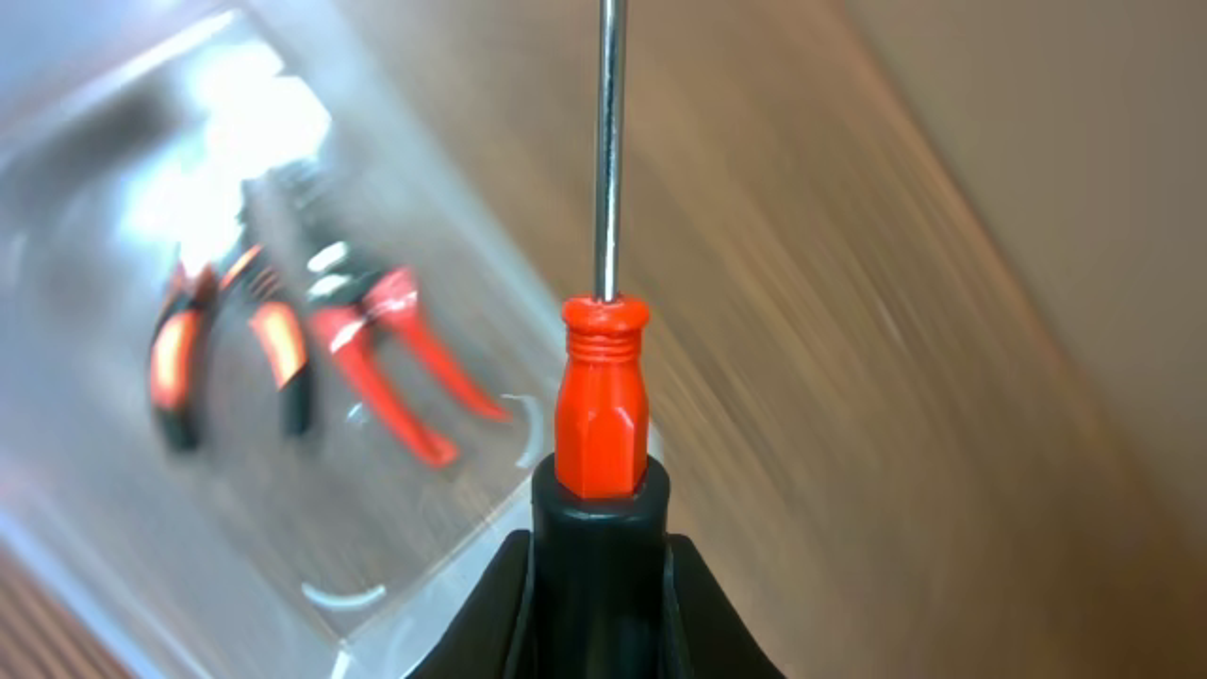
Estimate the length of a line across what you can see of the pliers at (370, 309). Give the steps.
Actual size ≈ 5.6 cm
Opposite edges: (323, 345), (413, 277)
Size in the image = sqrt((413 - 323)^2 + (345 - 277)^2) = 113 px
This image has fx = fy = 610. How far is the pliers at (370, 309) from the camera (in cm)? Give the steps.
Depth = focal length * actual size / size in the image = 610 * 5.6 / 113 = 30.2 cm
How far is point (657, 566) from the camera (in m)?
0.080
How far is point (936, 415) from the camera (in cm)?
39.8
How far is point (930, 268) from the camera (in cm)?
40.7
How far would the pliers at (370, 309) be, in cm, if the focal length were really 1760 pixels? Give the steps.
Depth = focal length * actual size / size in the image = 1760 * 5.6 / 113 = 87.2 cm
